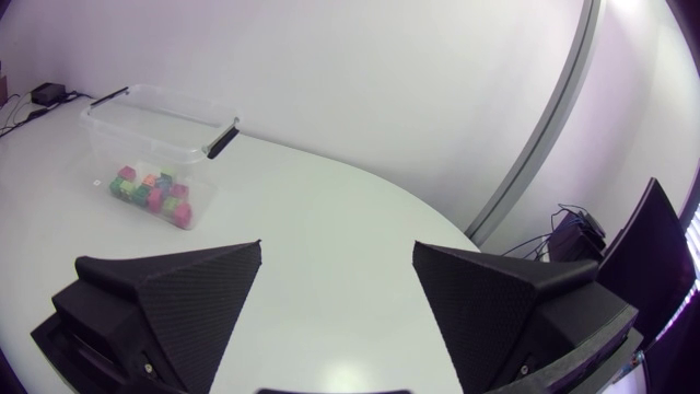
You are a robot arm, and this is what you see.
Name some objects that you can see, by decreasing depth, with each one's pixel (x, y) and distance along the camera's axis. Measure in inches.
1. colored cube: [182, 217], 13.8 in
2. colored cube: [170, 205], 12.8 in
3. colored cube: [154, 201], 12.7 in
4. colored cube: [140, 196], 12.5 in
5. colored cube: [179, 190], 12.4 in
6. colored cube: [127, 188], 11.9 in
7. colored cube: [127, 173], 10.8 in
8. clear plastic container: [152, 146], 9.8 in

